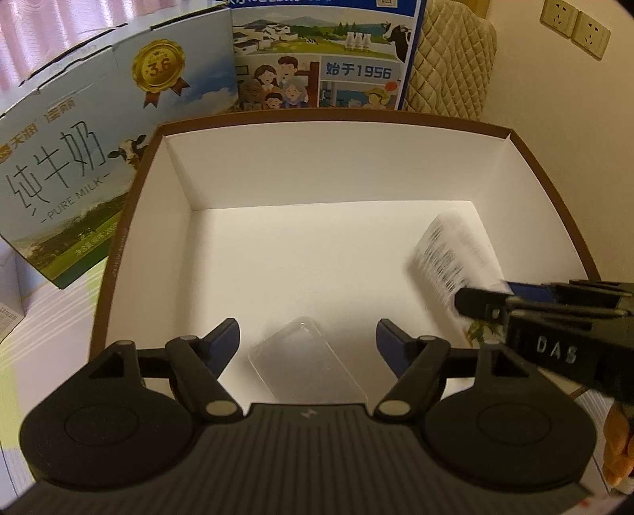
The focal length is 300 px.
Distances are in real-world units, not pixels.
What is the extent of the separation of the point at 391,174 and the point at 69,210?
0.318m

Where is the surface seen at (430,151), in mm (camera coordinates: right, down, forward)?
(119, -99, 260)

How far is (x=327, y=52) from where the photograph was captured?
26.8 centimetres

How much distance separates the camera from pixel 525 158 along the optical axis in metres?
0.223

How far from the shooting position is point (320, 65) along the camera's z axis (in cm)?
28.2

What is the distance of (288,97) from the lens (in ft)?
1.040

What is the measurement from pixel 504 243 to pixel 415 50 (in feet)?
0.775

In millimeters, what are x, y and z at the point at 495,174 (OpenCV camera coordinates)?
(205, -87, 272)

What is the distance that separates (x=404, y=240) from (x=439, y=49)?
39.8 centimetres

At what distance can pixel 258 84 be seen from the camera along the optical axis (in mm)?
300

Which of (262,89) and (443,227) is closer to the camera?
(443,227)

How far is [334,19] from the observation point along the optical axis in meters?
0.233

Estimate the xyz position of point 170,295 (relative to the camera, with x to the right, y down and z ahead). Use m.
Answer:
(-0.117, 0.036, 0.230)

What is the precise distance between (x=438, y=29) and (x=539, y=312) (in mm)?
527

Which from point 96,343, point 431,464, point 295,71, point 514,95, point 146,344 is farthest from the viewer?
point 514,95

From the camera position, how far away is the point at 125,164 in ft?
0.733

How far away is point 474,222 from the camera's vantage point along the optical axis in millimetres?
314

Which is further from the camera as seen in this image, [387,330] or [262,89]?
[262,89]

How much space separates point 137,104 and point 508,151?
353 millimetres

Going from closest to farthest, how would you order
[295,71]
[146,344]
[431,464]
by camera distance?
[431,464], [146,344], [295,71]

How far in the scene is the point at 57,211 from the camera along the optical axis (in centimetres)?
19.4

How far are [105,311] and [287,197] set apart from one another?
0.214m

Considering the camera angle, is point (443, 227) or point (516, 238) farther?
point (516, 238)
